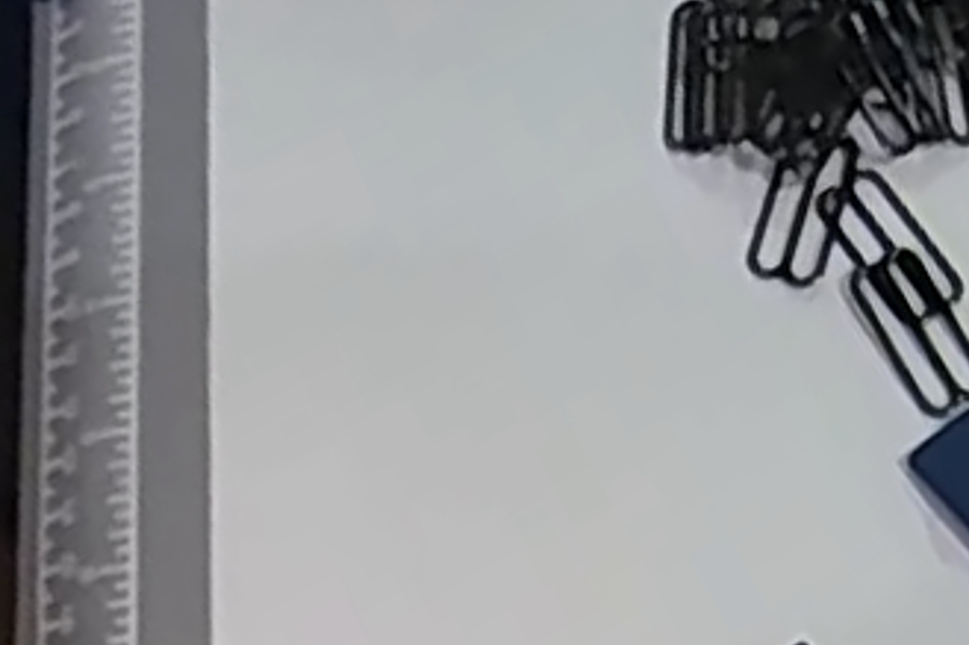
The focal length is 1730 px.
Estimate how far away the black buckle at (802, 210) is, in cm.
33.4
